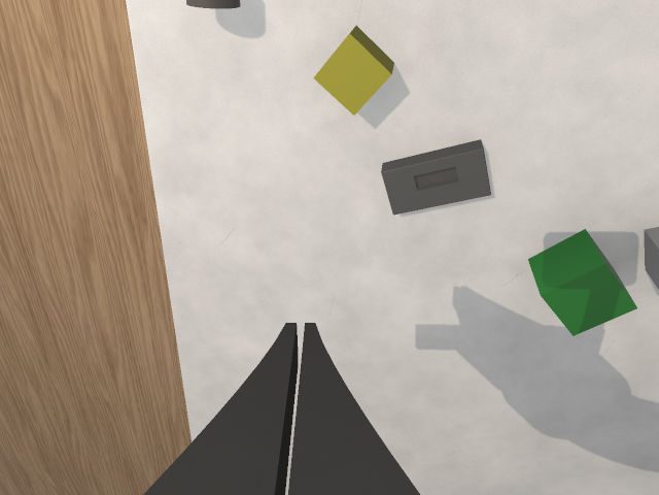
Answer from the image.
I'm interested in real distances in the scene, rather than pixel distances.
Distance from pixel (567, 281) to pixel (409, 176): 0.12 meters
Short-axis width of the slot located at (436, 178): 0.01 meters
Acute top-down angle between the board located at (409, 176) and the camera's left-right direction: 18 degrees
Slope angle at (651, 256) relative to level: 90 degrees
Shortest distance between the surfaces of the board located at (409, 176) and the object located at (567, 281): 0.07 meters
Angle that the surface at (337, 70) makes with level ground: 0 degrees
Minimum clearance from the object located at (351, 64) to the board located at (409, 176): 0.05 meters
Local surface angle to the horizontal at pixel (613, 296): 0 degrees
